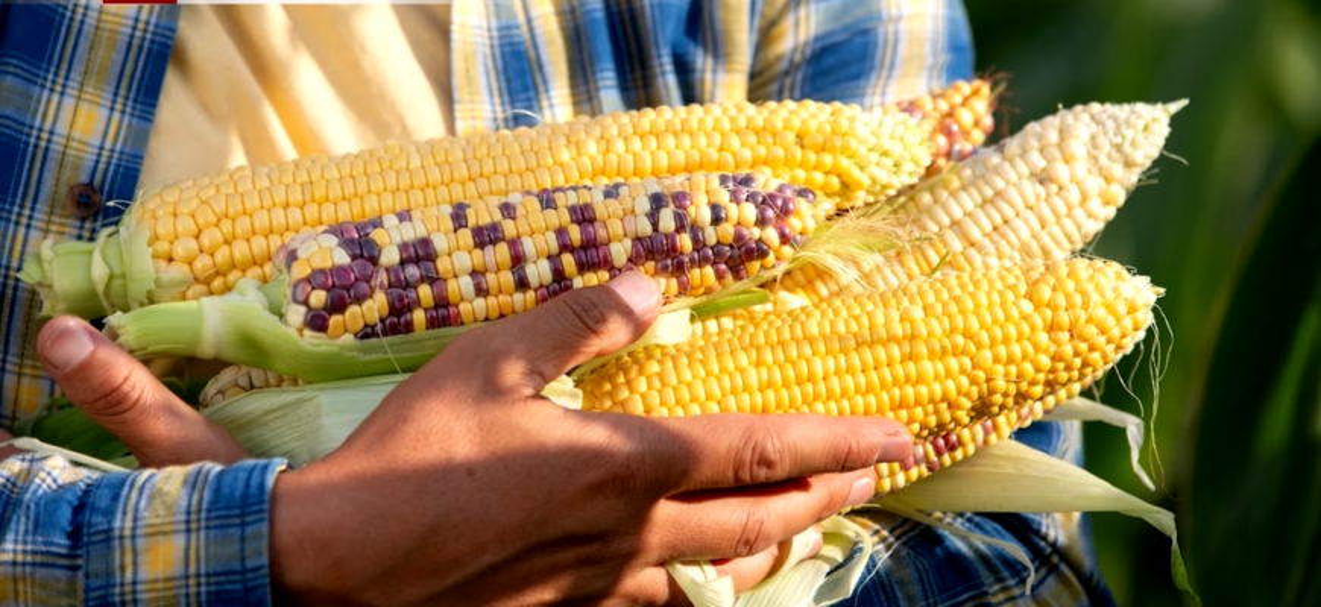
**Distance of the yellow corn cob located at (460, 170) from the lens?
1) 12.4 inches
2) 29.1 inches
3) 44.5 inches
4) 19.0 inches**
4

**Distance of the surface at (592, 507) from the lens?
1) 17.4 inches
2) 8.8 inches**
1

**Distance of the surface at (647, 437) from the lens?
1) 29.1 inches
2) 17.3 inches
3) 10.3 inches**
2

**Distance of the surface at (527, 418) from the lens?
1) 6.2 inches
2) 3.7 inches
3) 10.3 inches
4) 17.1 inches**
4

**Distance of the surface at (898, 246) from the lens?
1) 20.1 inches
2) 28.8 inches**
1

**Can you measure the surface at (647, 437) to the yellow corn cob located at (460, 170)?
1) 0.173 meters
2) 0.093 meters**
2

